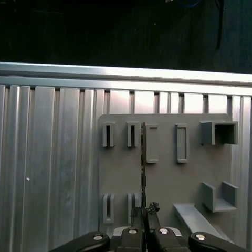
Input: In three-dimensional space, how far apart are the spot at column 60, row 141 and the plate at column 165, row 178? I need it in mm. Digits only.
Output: 175
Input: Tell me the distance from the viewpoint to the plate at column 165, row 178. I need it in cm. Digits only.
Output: 32.2
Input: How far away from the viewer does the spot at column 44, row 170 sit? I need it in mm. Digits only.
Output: 327
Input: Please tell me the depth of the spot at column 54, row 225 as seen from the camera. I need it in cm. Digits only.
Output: 32.5
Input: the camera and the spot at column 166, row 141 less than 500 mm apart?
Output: Yes.
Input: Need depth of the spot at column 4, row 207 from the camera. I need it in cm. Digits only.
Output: 32.5
